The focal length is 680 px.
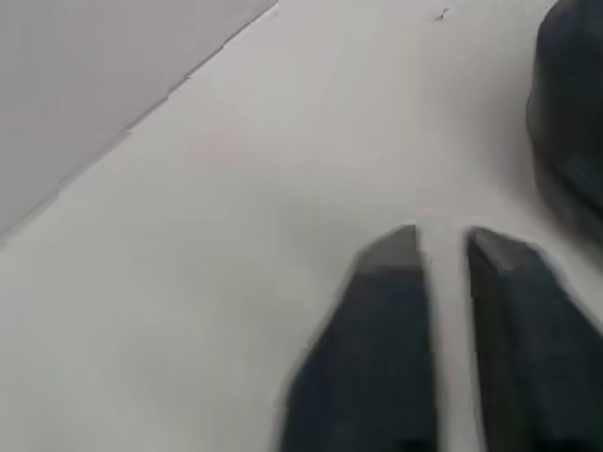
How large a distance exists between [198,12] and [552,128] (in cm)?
14.8

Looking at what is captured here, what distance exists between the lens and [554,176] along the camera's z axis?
16.1 cm

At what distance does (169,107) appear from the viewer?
23.5 centimetres

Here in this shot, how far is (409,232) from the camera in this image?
0.314 ft

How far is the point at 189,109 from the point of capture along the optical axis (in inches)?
9.08

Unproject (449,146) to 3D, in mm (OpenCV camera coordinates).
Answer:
(41, -22, 184)

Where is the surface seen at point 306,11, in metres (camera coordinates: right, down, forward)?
(0.002, -0.075, 0.236)

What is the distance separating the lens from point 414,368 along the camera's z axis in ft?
0.21

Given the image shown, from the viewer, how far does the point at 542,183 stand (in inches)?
6.58

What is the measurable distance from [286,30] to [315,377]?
0.19 meters

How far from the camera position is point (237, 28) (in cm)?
24.4

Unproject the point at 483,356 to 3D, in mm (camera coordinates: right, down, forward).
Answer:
(21, 15, 78)

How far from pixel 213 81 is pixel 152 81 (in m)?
0.02

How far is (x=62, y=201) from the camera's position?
8.94 inches

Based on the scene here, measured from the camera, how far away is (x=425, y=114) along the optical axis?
0.19 meters

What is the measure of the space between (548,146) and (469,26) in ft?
0.20
